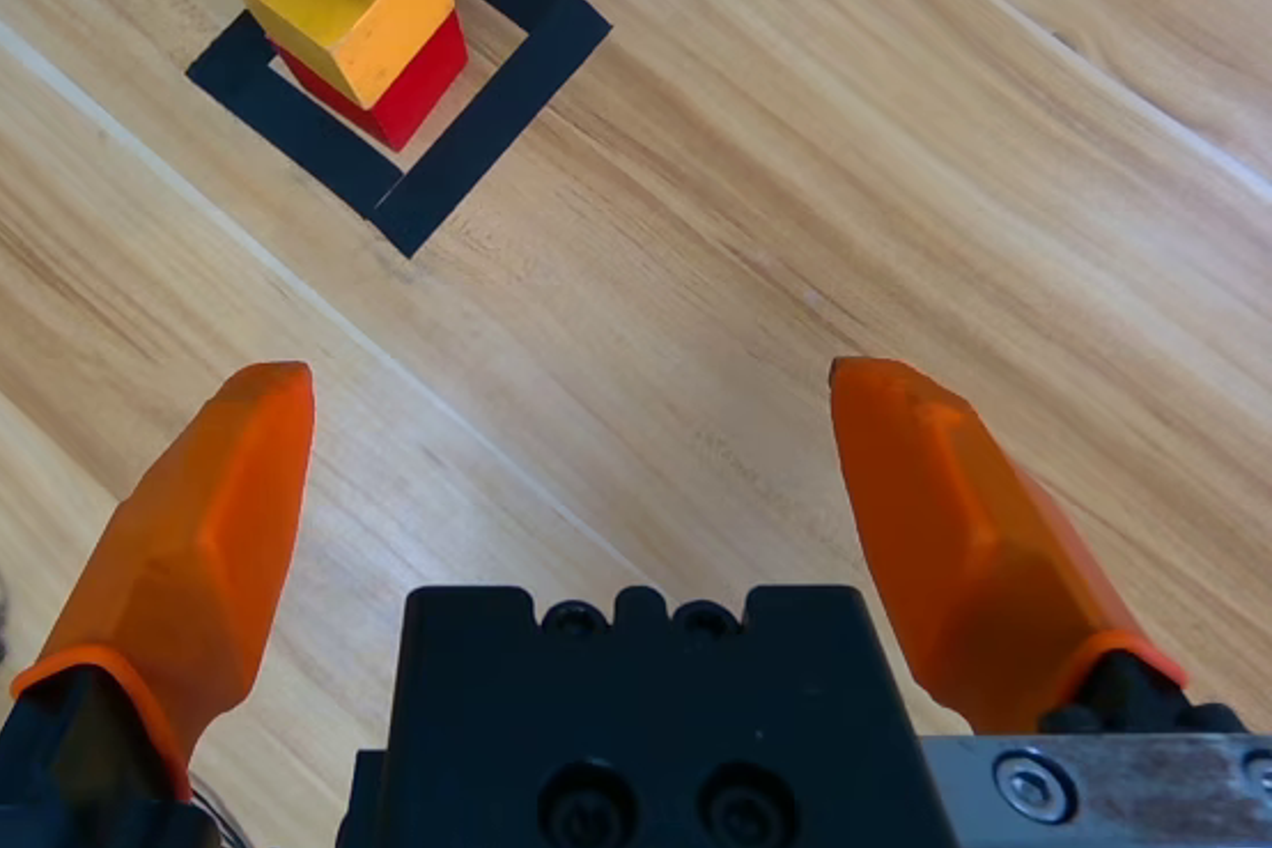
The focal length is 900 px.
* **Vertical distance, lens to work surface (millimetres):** 283
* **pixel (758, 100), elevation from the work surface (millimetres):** 0
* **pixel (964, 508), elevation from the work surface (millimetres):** 175
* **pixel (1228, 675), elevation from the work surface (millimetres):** 0
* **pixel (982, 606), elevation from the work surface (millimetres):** 175
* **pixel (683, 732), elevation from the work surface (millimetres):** 209
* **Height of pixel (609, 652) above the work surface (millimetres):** 203
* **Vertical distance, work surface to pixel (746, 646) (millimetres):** 203
